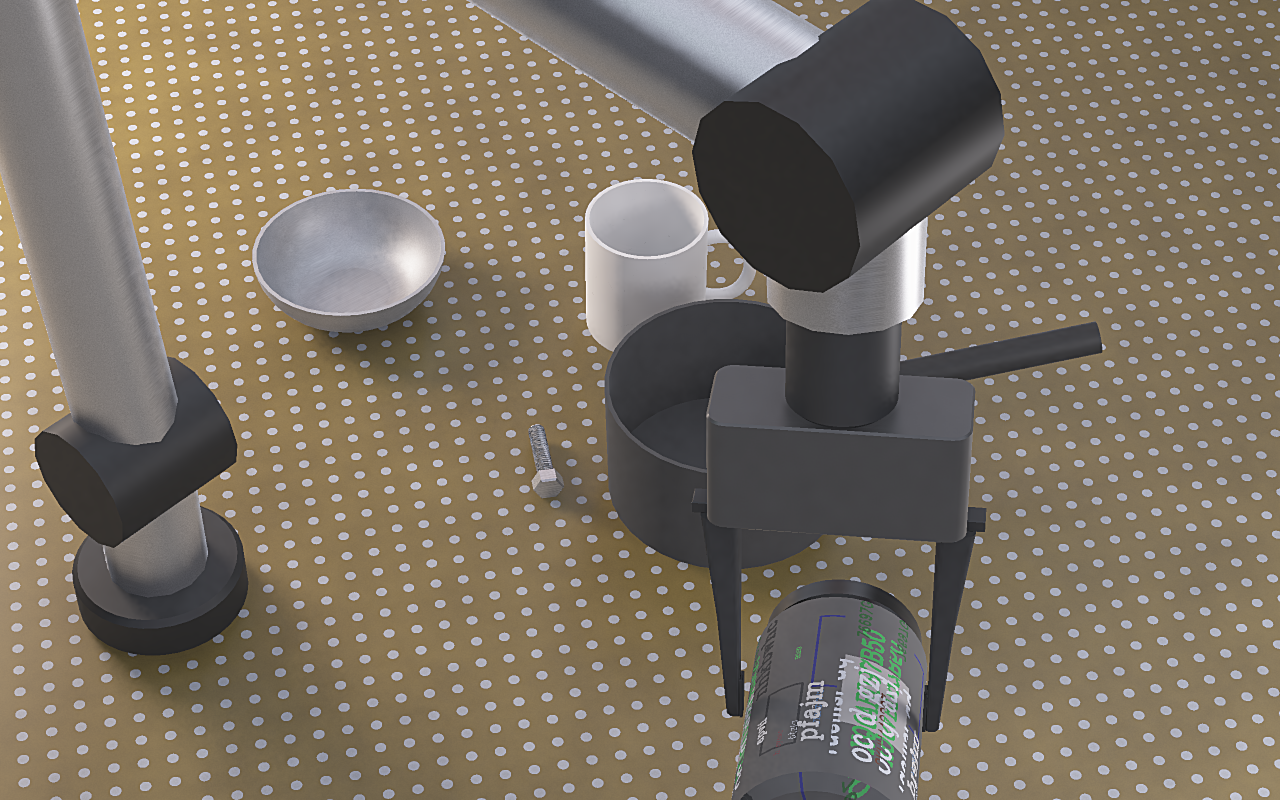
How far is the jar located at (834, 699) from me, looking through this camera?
1.14 meters.
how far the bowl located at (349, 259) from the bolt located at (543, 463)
0.27 meters.
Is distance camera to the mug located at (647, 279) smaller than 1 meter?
No.
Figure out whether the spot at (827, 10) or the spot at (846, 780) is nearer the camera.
The spot at (846, 780).
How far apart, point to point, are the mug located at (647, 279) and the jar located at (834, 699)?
0.69 meters.
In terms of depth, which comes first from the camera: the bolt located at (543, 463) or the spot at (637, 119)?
The bolt located at (543, 463).
